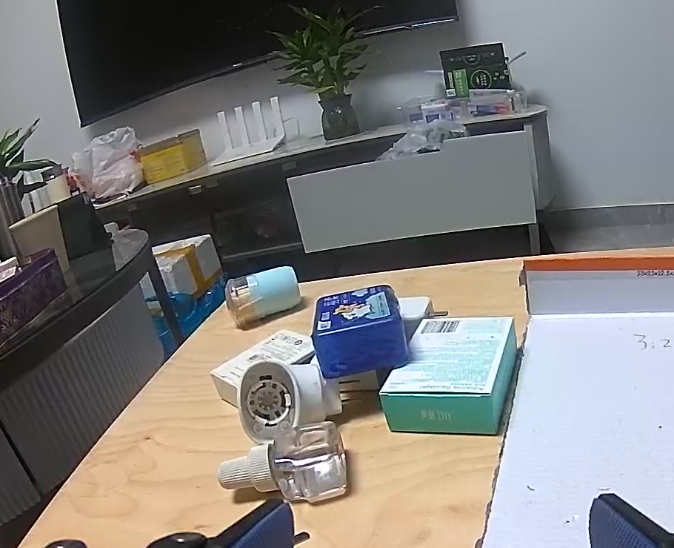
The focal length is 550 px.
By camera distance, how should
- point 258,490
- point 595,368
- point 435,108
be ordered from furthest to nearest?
point 435,108 > point 595,368 > point 258,490

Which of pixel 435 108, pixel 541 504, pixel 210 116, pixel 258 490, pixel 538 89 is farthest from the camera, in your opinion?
pixel 210 116

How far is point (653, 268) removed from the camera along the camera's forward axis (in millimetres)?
364

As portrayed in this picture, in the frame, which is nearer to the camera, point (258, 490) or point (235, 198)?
point (258, 490)

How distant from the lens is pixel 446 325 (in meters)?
0.377

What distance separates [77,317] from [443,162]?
2.953ft

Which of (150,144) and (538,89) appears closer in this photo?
(538,89)

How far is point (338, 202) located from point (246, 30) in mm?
727

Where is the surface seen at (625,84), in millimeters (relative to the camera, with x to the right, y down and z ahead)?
(830, -615, 1450)

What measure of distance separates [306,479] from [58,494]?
8.43 inches

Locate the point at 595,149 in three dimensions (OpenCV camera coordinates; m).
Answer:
(0.777, -0.416, 1.566)

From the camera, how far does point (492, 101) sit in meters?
1.373

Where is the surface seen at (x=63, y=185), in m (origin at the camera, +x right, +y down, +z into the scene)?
(-0.965, -0.343, 1.761)

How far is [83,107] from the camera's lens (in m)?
1.859

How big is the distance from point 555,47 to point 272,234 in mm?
1007

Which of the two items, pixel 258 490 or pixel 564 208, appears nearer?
pixel 258 490

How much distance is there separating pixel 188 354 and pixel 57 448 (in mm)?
281

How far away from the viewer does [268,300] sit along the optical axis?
54.1 cm

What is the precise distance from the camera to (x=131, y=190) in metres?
1.678

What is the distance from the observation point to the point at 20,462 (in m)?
0.592

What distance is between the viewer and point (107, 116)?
1855mm

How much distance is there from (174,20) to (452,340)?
1.711 m

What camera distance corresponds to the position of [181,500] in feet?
1.035
